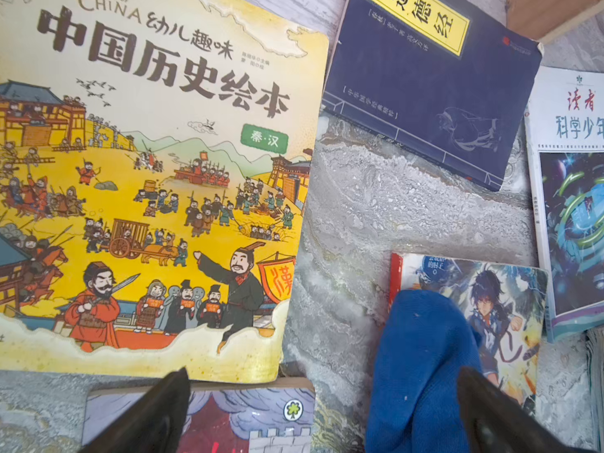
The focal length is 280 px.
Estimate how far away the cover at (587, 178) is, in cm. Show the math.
Real size ≈ 26.0 cm
Endpoints: (578, 72), (601, 323)
Size in pixels = √((601 - 578)² + (323 - 72)²) = 252 px
Distance = focal length · real size / size in pixels = 280 · 26.0 / 252 = 28.9 cm
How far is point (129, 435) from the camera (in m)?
0.069
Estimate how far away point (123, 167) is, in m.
0.162
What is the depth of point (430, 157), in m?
0.233
